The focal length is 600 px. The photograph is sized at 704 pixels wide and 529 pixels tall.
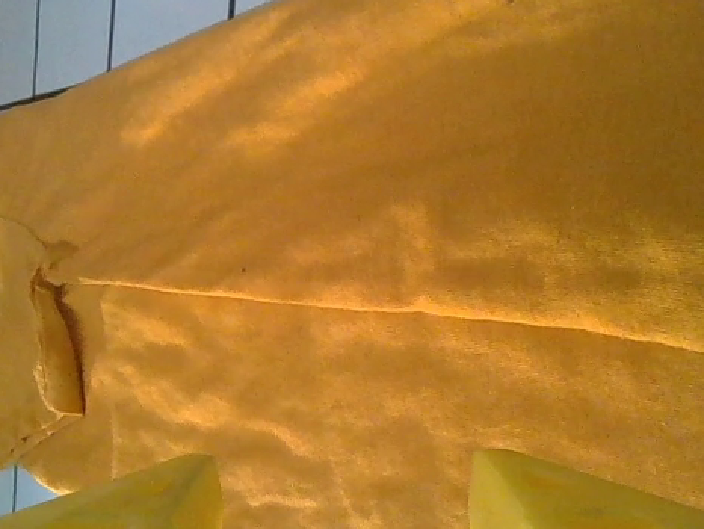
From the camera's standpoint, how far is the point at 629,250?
0.128 m

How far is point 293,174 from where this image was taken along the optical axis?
19.7 centimetres

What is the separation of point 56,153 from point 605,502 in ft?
1.075

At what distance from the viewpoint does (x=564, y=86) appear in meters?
0.138

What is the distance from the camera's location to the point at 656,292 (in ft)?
0.408

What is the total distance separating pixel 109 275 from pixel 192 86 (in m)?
0.096

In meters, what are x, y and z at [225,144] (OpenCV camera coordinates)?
(-0.047, -0.045, 0.221)

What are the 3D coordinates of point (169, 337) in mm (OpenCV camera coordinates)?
(-75, 30, 242)

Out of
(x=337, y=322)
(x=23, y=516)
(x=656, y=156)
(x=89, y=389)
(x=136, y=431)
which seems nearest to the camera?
(x=23, y=516)

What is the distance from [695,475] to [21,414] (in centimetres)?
34.6

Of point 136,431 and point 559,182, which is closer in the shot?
point 559,182

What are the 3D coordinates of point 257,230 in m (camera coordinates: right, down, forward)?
(-0.033, -0.012, 0.208)

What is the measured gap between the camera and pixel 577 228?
13.5 cm

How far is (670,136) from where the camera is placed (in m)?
0.123

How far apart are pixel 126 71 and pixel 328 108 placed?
0.134 m

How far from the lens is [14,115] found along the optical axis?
360 mm

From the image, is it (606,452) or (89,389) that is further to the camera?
(89,389)

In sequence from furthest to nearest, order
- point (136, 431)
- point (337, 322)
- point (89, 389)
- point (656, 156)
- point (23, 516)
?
1. point (89, 389)
2. point (136, 431)
3. point (337, 322)
4. point (656, 156)
5. point (23, 516)

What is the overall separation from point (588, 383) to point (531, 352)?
14 mm

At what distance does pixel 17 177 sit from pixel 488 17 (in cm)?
31.8

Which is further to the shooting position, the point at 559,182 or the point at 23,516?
the point at 559,182

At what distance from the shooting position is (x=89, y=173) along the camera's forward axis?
29.5cm

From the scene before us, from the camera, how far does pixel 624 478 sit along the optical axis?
12.7 cm
